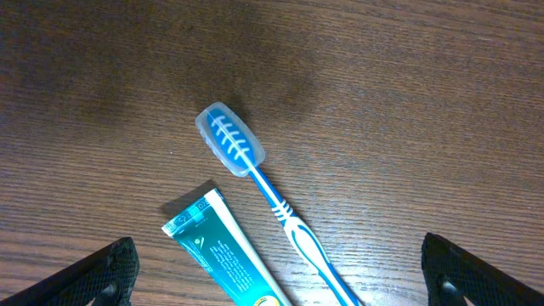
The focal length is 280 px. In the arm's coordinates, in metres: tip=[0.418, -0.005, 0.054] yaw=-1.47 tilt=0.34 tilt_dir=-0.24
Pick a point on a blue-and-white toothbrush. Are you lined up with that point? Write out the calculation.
Blue-and-white toothbrush: pixel (233, 143)
Where the gripper would land: (257, 202)
Error right in the image ≈ -0.013 m
Error up in the image ≈ 0.034 m
Image right, in the arm's axes = (cos(yaw), sin(yaw)) = (cos(-1.47), sin(-1.47)) = (0.101, -0.995)
Image up, in the arm's axes = (-sin(yaw), cos(yaw)) = (0.995, 0.101)
Move = error right · image right + error up · image up = -0.013 · (0.101, -0.995) + 0.034 · (0.995, 0.101) = (0.033, 0.016) m
New position = tip + move = (0.418, -0.005) + (0.033, 0.016) = (0.451, 0.011) m
Length of the move = √(0.033² + 0.016²) = 0.037 m
Lined up (within 0.02 m)? 0.037 ≥ 0.02, so no
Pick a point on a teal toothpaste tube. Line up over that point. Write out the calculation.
Teal toothpaste tube: pixel (205, 229)
Where the gripper would land: (257, 202)
Error right in the image ≈ -0.027 m
Error up in the image ≈ -0.012 m
Image right, in the arm's axes = (cos(yaw), sin(yaw)) = (cos(-1.47), sin(-1.47)) = (0.101, -0.995)
Image up, in the arm's axes = (-sin(yaw), cos(yaw)) = (0.995, 0.101)
Move = error right · image right + error up · image up = -0.027 · (0.101, -0.995) + (-0.012) · (0.995, 0.101) = (-0.015, 0.026) m
New position = tip + move = (0.418, -0.005) + (-0.015, 0.026) = (0.403, 0.021) m
Length of the move = √((-0.015)² + 0.026²) = 0.030 m
Lined up already (within 0.02 m)? 0.030 ≥ 0.02, so no
